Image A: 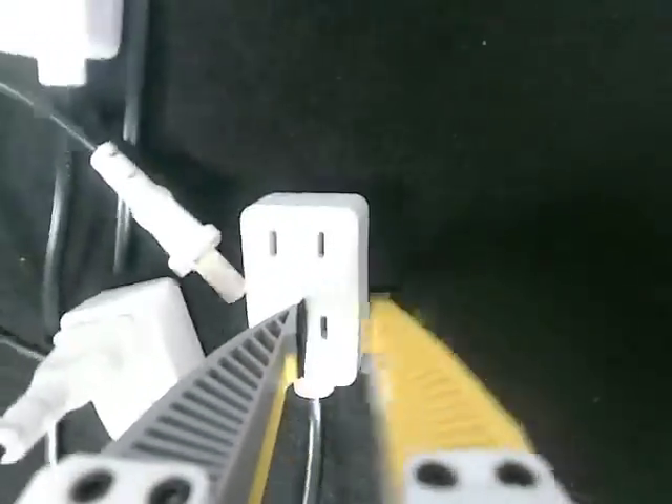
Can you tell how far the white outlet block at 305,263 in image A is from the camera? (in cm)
13.8 cm

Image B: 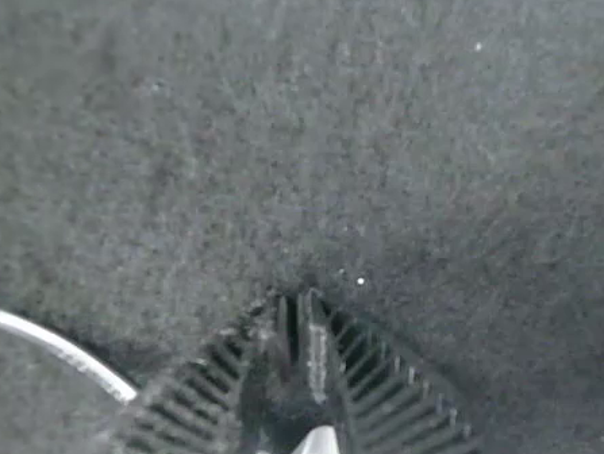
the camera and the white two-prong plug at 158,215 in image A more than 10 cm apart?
yes

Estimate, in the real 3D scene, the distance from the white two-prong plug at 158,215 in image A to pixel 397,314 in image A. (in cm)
7.6 cm

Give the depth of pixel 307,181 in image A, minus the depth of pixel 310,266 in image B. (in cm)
2.9 cm

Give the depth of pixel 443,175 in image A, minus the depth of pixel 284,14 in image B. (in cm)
3.2 cm

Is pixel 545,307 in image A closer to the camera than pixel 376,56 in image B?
no

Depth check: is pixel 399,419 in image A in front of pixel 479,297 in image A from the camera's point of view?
yes

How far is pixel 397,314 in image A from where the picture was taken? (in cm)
13.2 cm

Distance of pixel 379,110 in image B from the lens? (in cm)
10.4 cm

